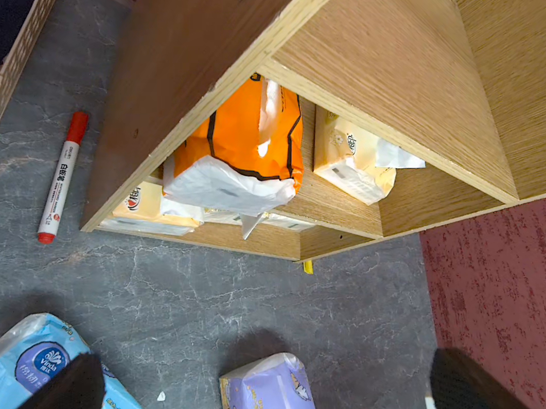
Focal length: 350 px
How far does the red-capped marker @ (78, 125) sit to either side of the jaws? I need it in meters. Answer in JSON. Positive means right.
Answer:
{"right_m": -0.219}
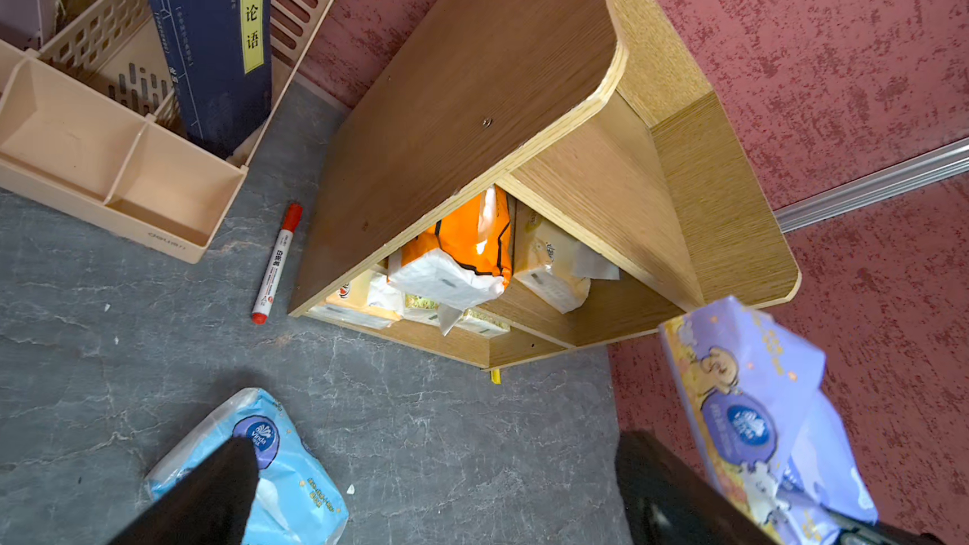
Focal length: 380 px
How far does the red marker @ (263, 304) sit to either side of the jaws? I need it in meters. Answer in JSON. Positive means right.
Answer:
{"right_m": -0.186}
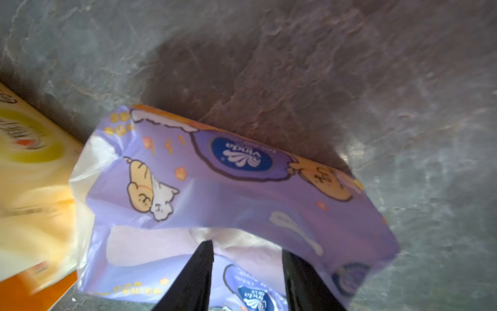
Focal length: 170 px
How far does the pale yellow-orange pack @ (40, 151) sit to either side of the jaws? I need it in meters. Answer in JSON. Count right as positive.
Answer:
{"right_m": -0.127}
